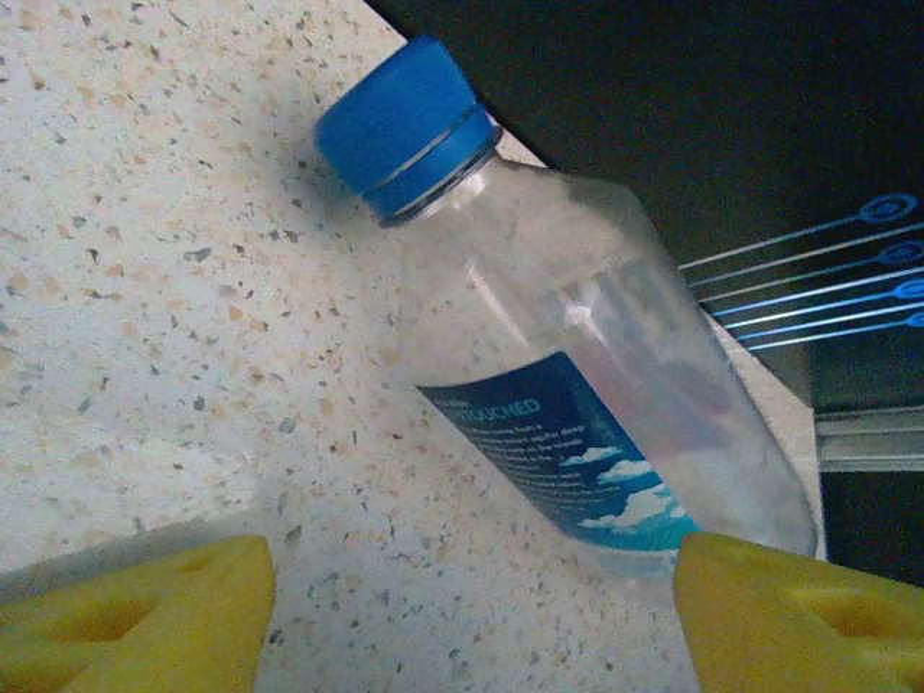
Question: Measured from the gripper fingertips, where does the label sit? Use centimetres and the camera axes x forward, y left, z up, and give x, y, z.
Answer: (1.2, -1.2, 2.2)

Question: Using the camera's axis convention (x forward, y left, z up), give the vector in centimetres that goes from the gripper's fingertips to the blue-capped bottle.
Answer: (0.5, -1.5, 3.7)

